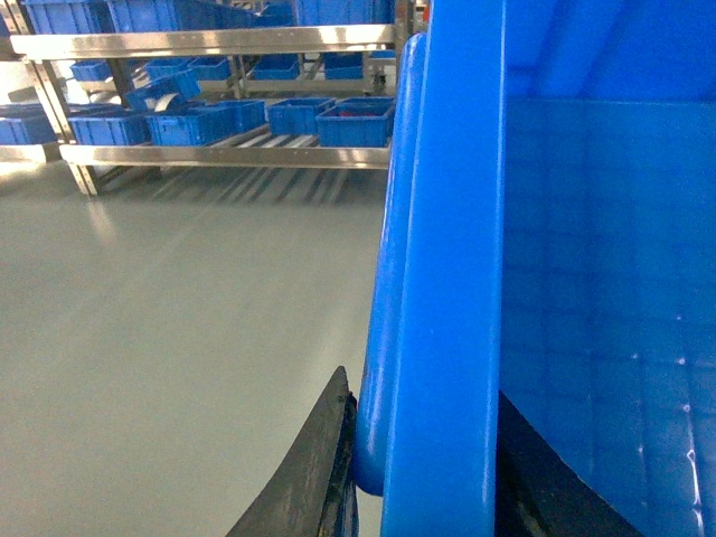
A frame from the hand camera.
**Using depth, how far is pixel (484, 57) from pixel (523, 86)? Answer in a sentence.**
A string stretched from pixel (484, 57) to pixel (523, 86) would measure 202 mm.

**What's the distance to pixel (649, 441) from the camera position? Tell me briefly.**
In camera coordinates, pixel (649, 441) has a depth of 204 mm.

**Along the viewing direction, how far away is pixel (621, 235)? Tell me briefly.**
The picture puts pixel (621, 235) at a depth of 238 mm.

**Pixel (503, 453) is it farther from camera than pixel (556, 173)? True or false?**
false

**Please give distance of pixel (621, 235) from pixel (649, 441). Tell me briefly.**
Pixel (621, 235) and pixel (649, 441) are 103 mm apart.

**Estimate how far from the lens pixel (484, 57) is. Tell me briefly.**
The scene depth at pixel (484, 57) is 86 mm.

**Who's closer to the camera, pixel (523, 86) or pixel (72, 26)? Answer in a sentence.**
Comparing pixel (523, 86) and pixel (72, 26), the smaller distance from the camera belongs to pixel (523, 86).

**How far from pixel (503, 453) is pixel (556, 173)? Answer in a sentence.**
The actual distance between pixel (556, 173) and pixel (503, 453) is close to 212 mm.

